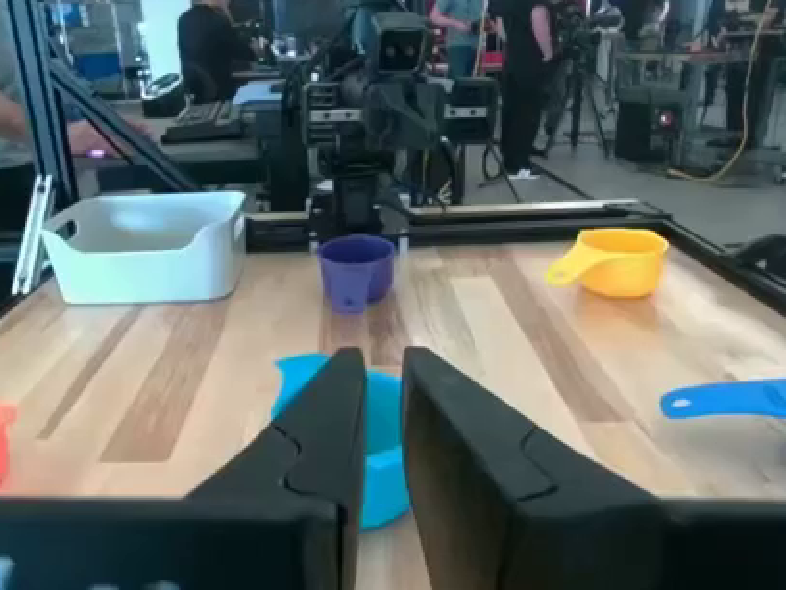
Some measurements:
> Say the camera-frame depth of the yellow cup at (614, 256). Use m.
0.575 meters
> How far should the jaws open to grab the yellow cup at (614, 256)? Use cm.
10.1 centimeters
